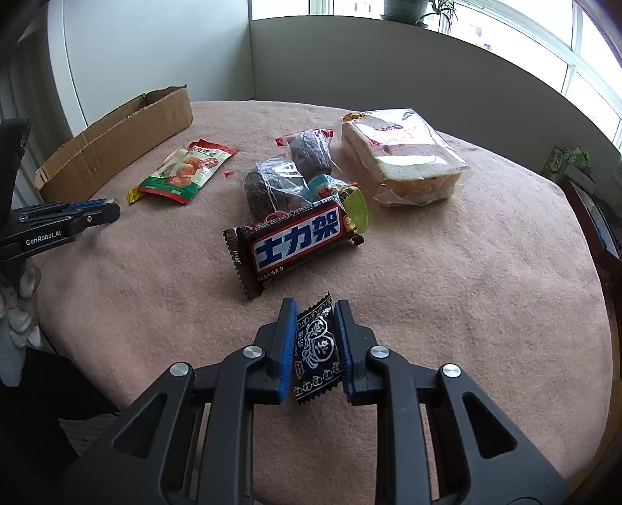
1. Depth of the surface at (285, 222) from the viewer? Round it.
The camera is 13 centimeters from the surface at (285, 222).
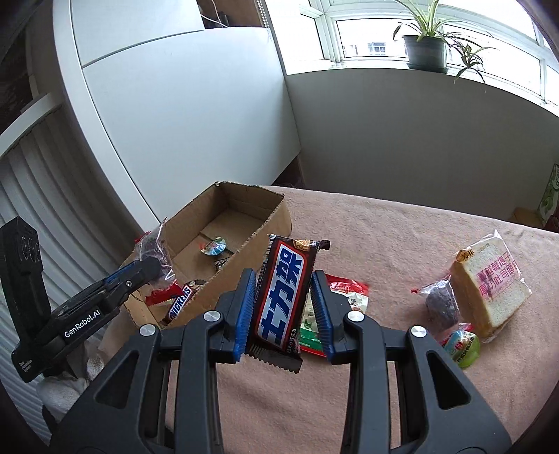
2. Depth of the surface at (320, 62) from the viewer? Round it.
The camera is 101 centimeters from the surface at (320, 62).
